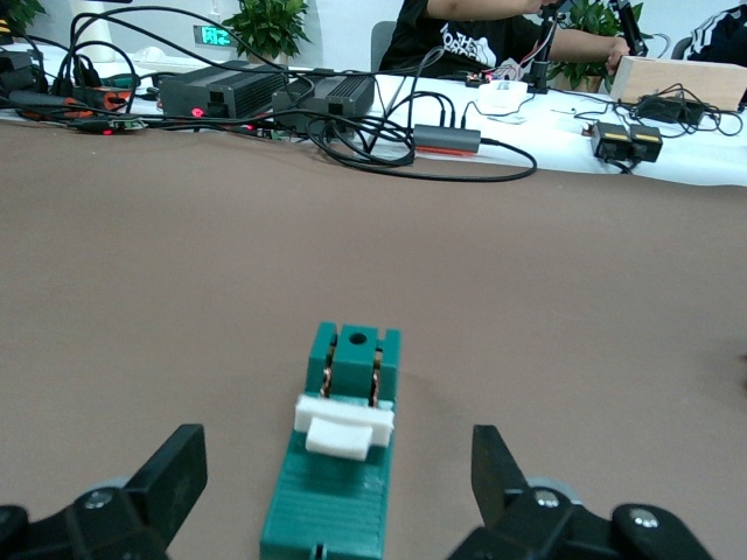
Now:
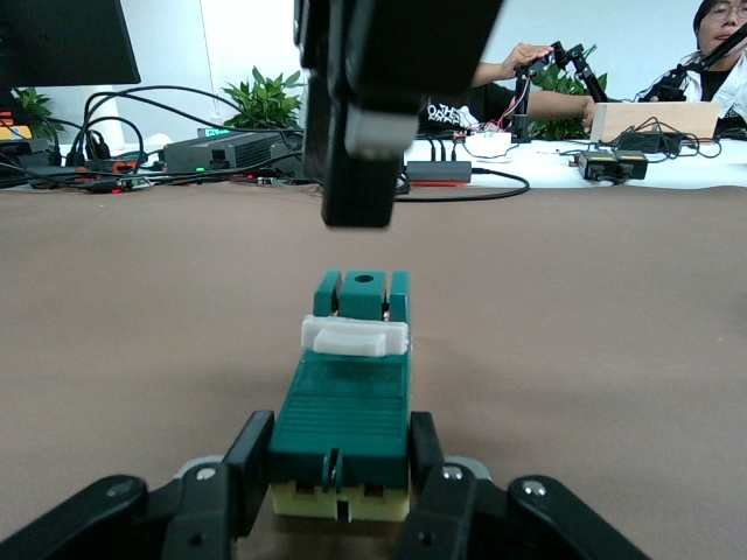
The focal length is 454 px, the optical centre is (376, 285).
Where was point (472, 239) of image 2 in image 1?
[470, 240]
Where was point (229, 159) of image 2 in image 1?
[228, 103]
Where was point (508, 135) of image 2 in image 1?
[524, 85]
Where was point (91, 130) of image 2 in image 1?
[79, 54]
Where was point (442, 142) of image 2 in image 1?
[454, 103]
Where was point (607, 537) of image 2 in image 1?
on the gripper
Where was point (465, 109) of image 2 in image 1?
[483, 41]
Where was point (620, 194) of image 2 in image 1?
[627, 186]
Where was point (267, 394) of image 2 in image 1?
[260, 435]
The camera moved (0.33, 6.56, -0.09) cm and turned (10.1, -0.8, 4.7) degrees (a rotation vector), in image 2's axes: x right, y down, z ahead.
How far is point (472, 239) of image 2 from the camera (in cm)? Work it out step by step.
In image 1: (470, 240)
Lens distortion: small
Without the rotation = (470, 240) rotated by (-10.1, 0.8, -4.7) degrees = (476, 312)
Disparity in y = 312 - 239 = 73 px
Pixels from centre = 312 - 285 = 27 px
Depth = (focal length * move down - pixels from centre * move ahead) / disparity = (454 * 6.56 - 27 * (-0.09)) / 73 = (2978.24 - (-2.43)) / 73 = 2980.67 / 73 = 40.8 cm
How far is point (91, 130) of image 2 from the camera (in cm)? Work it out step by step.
In image 1: (79, 54)
Lens distortion: small
Without the rotation = (79, 54) rotated by (-10.1, 0.8, -4.7) degrees = (93, 171)
Disparity in y = 171 - 130 = 41 px
Pixels from centre = 171 - 285 = -114 px
Depth = (focal length * move down - pixels from centre * move ahead) / disparity = (454 * 6.56 - (-114) * (-0.09)) / 41 = (2978.24 - 10.26) / 41 = 2967.98 / 41 = 72.4 cm
